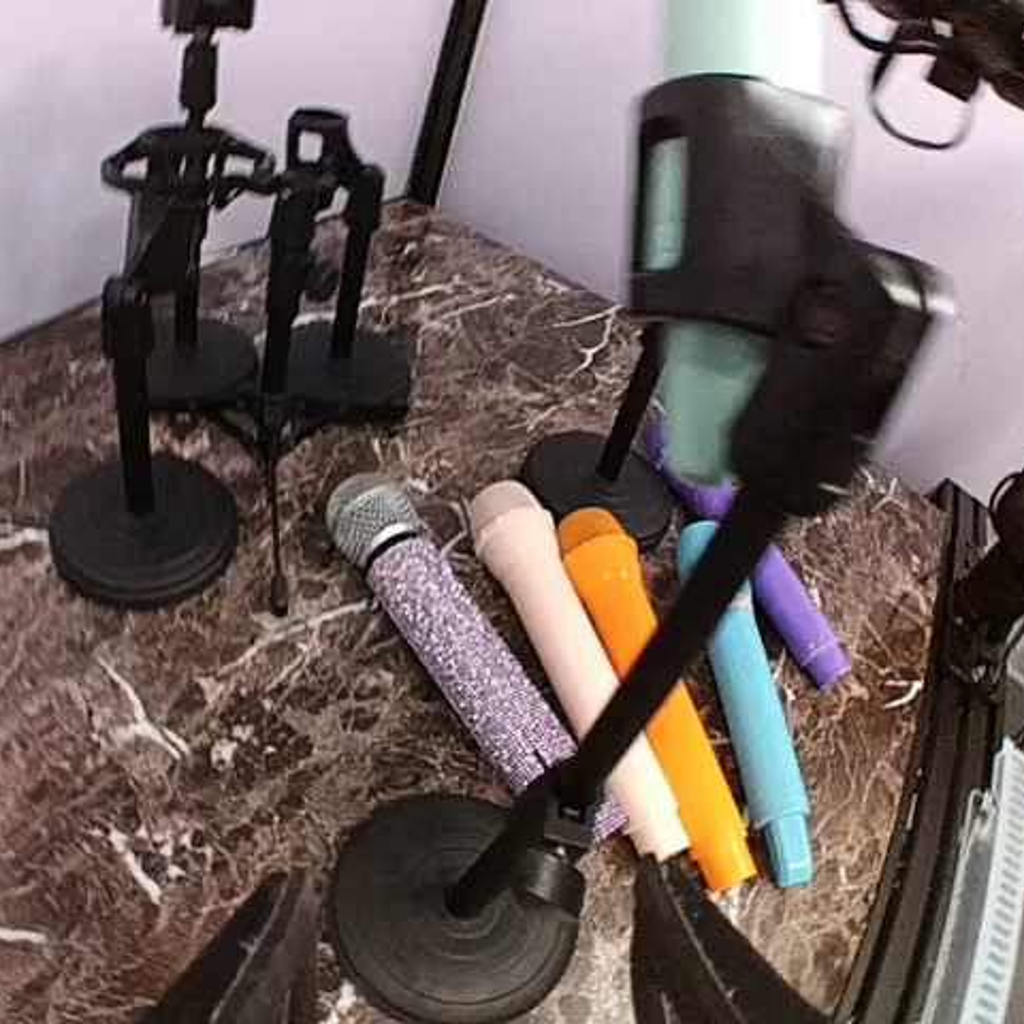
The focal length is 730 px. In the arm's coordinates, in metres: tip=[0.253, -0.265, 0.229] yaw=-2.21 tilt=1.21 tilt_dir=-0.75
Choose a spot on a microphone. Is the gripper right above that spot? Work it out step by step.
Microphone: at (374, 521)
Spot straight below the gripper: (324, 1021)
Gap right in the picture ≈ -0.001 m
Gap up in the picture ≈ 0.245 m
Picture right, in the arm's axes = (cos(yaw), sin(yaw)) = (cos(-2.21), sin(-2.21)) = (-0.597, -0.803)
Picture up, in the arm's axes = (-sin(yaw), cos(yaw)) = (0.803, -0.597)
Move = gap right × picture right + gap up × picture up = -0.001 × (-0.597, -0.803) + 0.245 × (0.803, -0.597) = (0.197, -0.145) m
Goal = tip + move = (0.253, -0.265) + (0.197, -0.145) = (0.450, -0.410) m
Length of the move = √(0.197² + (-0.145)²) = 0.245 m
Lined up (within 0.02 m)? 0.245 ≥ 0.02, so no
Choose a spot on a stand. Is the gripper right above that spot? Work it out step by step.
Stand: at (572, 470)
Spot straight below the gripper: (324, 1021)
Gap right in the picture ≈ 0.132 m
Gap up in the picture ≈ 0.346 m
Picture right, in the arm's axes = (cos(yaw), sin(yaw)) = (cos(-2.21), sin(-2.21)) = (-0.597, -0.803)
Picture up, in the arm's axes = (-sin(yaw), cos(yaw)) = (0.803, -0.597)
Move = gap right × picture right + gap up × picture up = 0.132 × (-0.597, -0.803) + 0.346 × (0.803, -0.597) = (0.199, -0.313) m
Goal = tip + move = (0.253, -0.265) + (0.199, -0.313) = (0.452, -0.578) m
Length of the move = √(0.199² + (-0.313)²) = 0.371 m
Lined up (within 0.02 m)? 0.371 ≥ 0.02, so no
